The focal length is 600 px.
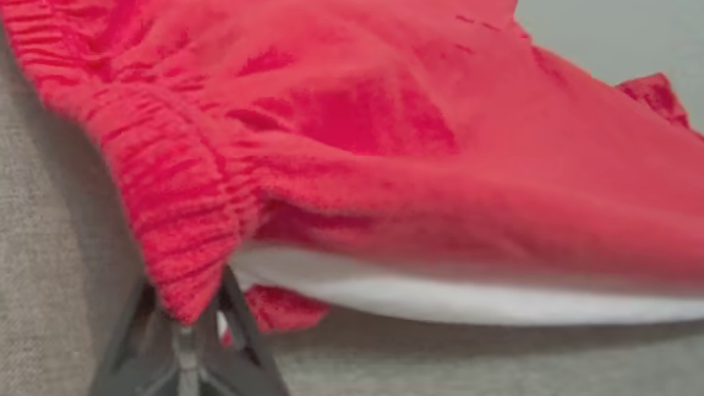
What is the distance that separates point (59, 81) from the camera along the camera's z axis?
0.14 meters

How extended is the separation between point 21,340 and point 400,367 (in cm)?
8.9

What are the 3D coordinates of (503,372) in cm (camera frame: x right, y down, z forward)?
(3.9, 4.6, 16.9)

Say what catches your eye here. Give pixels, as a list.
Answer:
- elastic waistband (180,223)

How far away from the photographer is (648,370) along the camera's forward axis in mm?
202

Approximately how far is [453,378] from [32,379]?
0.10 metres

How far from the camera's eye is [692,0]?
1006 mm

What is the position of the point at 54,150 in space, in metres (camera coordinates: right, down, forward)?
(-0.077, -0.013, 0.146)

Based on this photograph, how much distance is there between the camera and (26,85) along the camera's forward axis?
16.0cm

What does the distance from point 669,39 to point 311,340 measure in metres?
1.07

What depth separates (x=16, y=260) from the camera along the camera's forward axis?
0.12 m

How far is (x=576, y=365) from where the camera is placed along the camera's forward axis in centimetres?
18.6

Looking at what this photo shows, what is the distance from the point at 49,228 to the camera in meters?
0.13

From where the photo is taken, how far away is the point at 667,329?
0.22m
